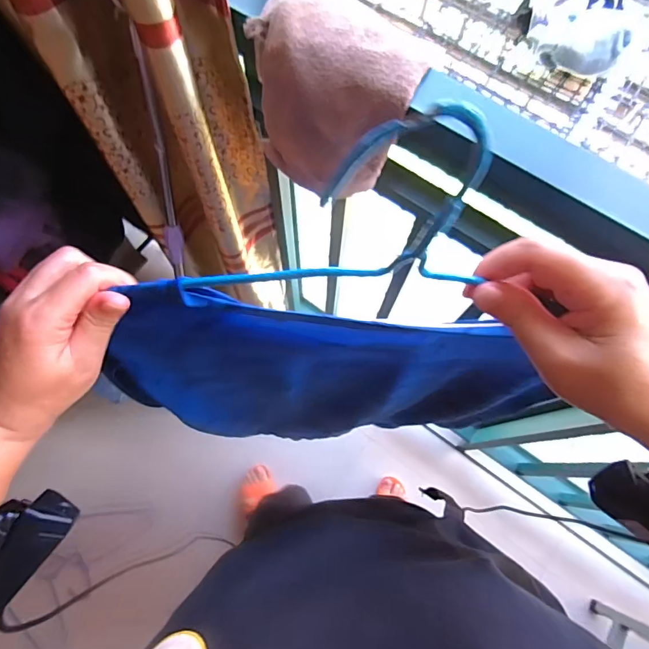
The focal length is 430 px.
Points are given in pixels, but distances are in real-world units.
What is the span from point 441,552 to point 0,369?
1.025 feet

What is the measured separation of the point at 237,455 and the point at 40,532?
115.3 cm

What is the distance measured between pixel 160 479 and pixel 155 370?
1.111 meters

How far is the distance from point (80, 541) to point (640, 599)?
153.1 cm

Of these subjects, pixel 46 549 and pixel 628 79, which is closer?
pixel 46 549

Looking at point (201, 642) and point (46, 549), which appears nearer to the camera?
point (201, 642)

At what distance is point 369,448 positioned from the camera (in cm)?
131.6

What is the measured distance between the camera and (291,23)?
0.401 meters

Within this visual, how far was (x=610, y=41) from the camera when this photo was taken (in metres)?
0.494

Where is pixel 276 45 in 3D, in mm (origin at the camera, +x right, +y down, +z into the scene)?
(-46, -264, 413)

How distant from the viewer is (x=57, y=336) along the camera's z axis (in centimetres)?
25.5

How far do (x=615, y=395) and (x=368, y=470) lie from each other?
3.855 ft

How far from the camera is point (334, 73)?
40.2cm

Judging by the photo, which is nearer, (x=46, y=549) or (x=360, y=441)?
(x=46, y=549)

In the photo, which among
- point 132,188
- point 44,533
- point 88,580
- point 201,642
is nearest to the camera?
point 201,642

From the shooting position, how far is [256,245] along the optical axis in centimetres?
89.1

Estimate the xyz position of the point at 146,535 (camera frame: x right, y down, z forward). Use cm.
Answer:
(-54.3, 64.1, 128.4)

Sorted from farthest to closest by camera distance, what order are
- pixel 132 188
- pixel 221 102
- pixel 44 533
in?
pixel 132 188
pixel 221 102
pixel 44 533

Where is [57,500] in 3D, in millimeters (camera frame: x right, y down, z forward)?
(-181, 118, 284)

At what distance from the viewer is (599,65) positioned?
1.653 feet

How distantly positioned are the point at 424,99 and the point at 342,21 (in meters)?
0.107

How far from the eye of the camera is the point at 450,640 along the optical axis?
180 mm

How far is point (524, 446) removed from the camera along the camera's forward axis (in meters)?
1.140
